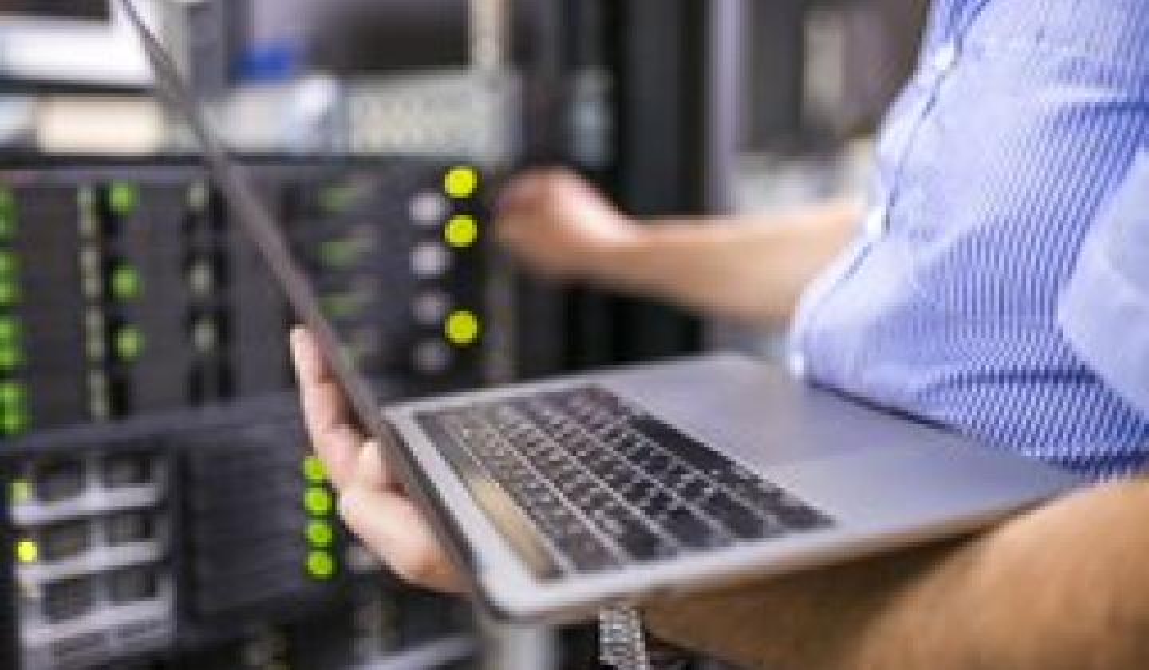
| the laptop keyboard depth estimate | 1014 millimeters |
